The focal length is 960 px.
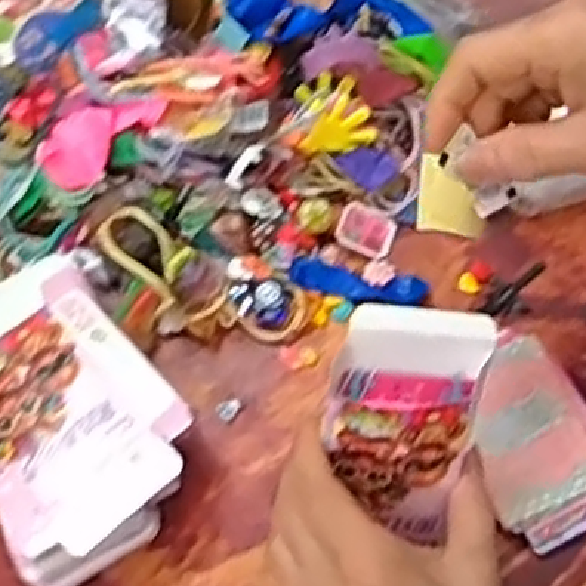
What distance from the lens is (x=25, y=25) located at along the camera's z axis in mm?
599

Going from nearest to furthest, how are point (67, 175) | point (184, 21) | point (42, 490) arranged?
point (42, 490) → point (67, 175) → point (184, 21)

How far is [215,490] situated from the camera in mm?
523

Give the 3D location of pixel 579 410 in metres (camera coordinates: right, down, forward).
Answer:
(0.151, 0.062, 0.498)

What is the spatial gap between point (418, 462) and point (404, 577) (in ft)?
0.18

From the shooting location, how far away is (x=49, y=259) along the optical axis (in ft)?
1.77

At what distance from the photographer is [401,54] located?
562 millimetres

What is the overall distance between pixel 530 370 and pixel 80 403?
235mm

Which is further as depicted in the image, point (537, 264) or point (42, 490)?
point (537, 264)

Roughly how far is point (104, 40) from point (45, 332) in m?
0.18

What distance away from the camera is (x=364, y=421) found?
404mm

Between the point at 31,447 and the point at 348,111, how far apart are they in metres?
0.25

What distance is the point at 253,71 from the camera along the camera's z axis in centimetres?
57.5

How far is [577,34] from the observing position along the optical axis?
1.128ft

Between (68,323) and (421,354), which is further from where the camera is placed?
(68,323)

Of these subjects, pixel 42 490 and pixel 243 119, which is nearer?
pixel 42 490

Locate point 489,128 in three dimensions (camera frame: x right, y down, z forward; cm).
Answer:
(7.9, -6.6, 37.9)

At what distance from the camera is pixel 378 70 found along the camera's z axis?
0.57 metres

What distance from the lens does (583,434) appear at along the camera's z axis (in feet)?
1.61

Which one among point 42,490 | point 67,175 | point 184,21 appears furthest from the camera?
point 184,21

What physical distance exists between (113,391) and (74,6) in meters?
0.26

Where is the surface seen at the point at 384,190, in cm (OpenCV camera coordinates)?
(5.4, -6.1, 56.8)

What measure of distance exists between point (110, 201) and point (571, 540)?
309mm
